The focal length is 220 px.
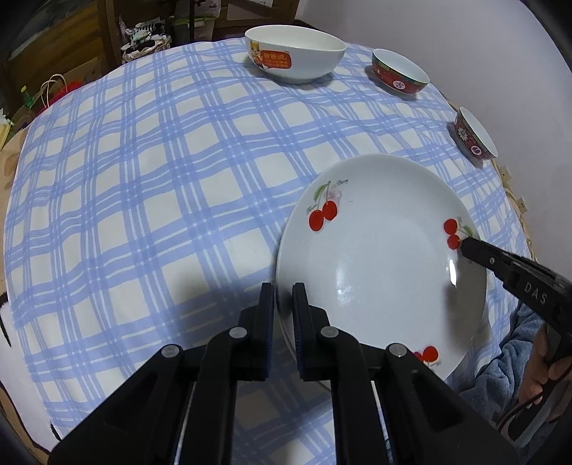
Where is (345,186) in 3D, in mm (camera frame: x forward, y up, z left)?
(158, 35, -47)

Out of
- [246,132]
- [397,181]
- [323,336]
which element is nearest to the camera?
[323,336]

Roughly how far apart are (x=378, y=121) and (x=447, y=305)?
22.5 cm

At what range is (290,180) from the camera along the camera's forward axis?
18.2 cm

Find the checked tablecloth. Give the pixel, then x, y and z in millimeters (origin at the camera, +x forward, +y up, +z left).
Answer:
[161, 200], at (156, 26, 98)

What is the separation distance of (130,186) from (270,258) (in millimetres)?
137

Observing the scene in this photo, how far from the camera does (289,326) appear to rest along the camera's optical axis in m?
0.114

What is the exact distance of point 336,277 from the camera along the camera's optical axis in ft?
0.486

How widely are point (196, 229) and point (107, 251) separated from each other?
80 millimetres

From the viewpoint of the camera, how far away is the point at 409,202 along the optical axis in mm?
168

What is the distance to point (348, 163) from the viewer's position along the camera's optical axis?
0.155 m

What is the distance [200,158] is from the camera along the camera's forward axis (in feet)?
0.572

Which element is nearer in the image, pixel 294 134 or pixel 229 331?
pixel 229 331

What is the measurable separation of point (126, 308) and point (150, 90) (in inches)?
10.08

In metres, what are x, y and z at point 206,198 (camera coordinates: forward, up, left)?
(0.164, 0.027, 0.060)

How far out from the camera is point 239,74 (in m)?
0.227

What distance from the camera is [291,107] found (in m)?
0.208

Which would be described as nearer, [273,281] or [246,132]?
[273,281]
